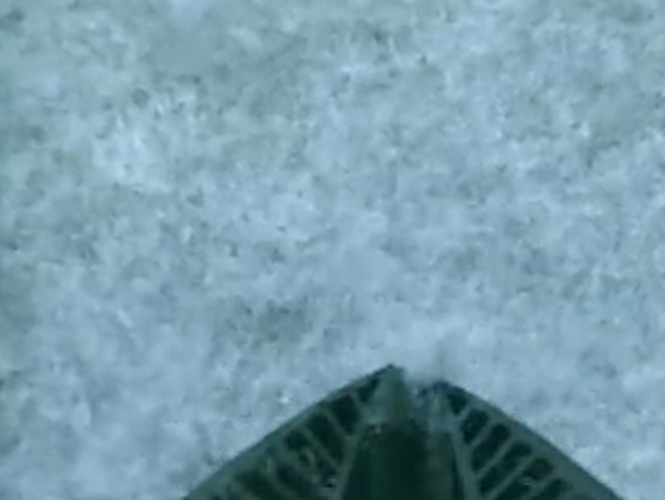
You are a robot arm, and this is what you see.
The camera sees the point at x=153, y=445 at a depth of 0.142 m.
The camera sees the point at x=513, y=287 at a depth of 0.134 m.
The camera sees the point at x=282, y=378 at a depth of 0.139 m.
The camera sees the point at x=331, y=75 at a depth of 0.143 m.
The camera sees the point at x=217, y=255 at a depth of 0.143 m.
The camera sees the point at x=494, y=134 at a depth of 0.137 m.
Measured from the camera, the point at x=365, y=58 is 0.142 m away.
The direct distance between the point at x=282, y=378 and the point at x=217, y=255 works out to 0.020 m.
